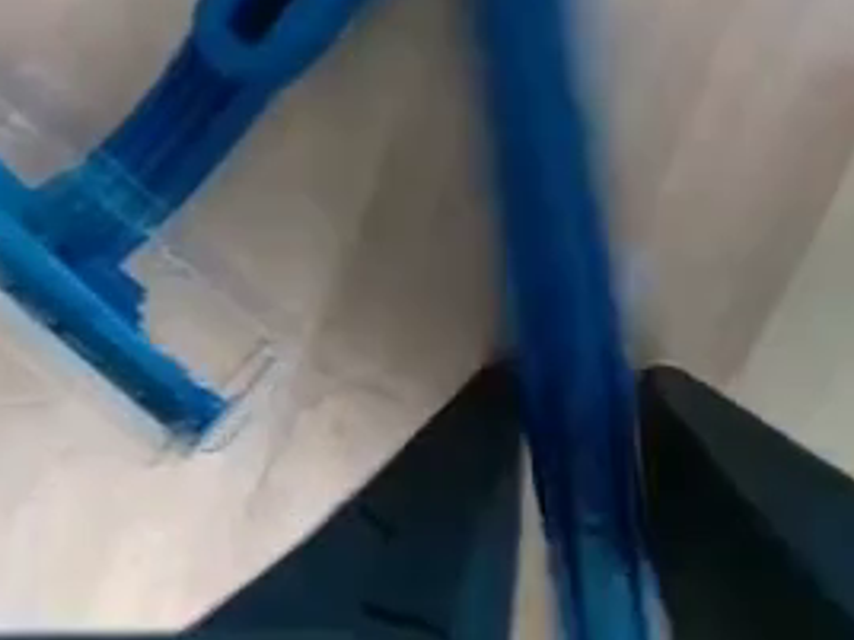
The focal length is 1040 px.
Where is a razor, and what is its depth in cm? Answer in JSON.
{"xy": [125, 192], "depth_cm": 9.0}
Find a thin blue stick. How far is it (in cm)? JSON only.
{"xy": [556, 288], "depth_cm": 9.4}
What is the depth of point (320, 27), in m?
0.08
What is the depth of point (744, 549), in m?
0.07
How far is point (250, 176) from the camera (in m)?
0.10
